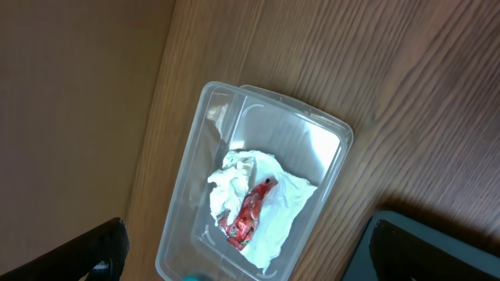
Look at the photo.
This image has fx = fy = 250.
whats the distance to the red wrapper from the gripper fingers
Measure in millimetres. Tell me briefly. roughly 338 mm
